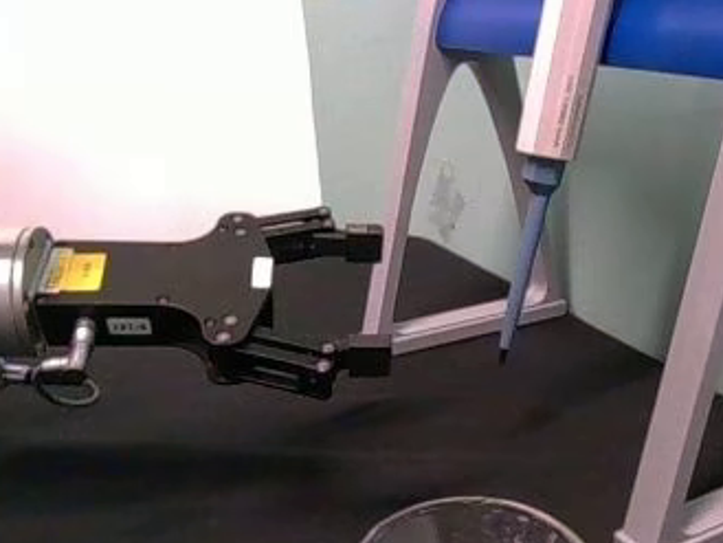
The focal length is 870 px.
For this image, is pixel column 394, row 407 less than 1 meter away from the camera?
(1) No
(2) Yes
(2)

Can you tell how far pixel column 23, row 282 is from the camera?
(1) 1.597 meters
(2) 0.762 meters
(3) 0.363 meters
(3)

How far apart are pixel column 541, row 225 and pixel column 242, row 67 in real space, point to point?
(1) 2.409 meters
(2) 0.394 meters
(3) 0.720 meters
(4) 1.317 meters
(3)

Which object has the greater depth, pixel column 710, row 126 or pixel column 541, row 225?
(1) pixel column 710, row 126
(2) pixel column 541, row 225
(1)

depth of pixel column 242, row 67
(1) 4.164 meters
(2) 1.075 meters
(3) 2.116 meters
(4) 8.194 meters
(2)

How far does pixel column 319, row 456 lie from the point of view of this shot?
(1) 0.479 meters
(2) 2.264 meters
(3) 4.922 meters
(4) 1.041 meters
(1)

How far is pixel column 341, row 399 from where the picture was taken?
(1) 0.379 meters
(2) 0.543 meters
(2)

